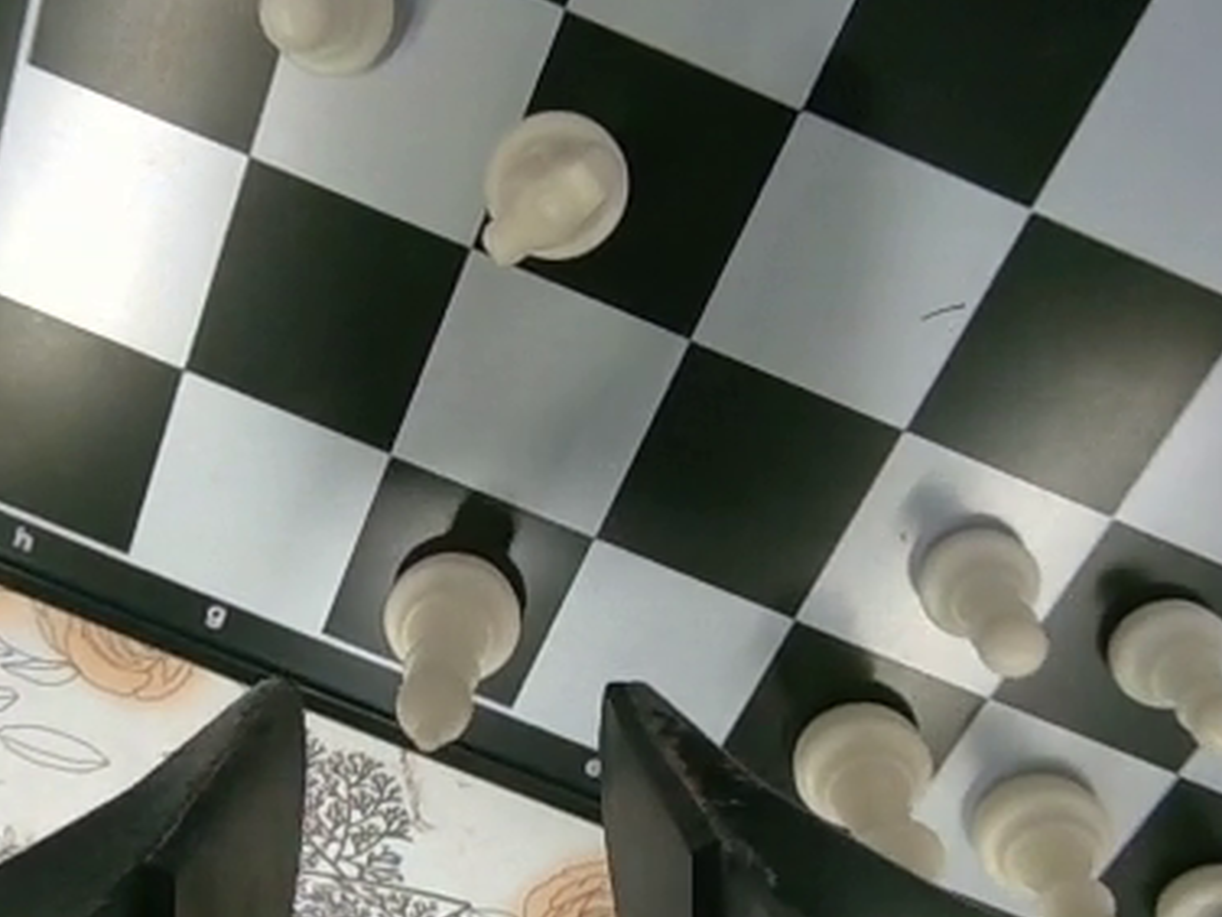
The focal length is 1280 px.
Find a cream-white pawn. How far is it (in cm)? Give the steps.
Pixel: (557, 183)
Opposite edges: (555, 112), (555, 258)
Apparent size = 258 − 112 = 146 px
Physical size ≈ 1.8 cm
Depth = focal length × physical size / apparent size = 1280 × 1.8 / 146 = 15.8 cm
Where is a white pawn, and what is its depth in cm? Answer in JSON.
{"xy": [1171, 648], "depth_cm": 17.2}
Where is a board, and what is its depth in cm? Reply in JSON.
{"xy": [1041, 102], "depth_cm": 15.2}
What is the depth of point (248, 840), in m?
0.126
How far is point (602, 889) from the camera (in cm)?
23.0
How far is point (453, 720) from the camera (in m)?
0.164
